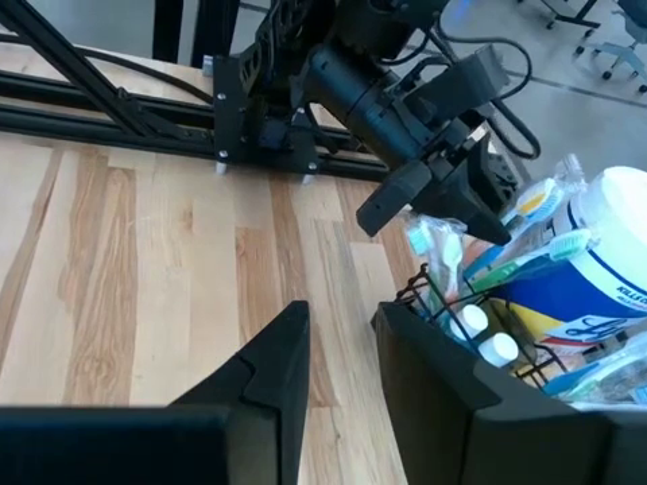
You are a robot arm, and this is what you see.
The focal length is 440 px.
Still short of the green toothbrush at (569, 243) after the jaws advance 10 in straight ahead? no
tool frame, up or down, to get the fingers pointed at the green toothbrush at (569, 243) down
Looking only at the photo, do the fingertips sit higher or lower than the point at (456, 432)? higher
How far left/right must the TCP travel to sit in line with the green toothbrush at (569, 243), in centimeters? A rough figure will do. 19 cm right
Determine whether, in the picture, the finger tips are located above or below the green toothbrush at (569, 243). below
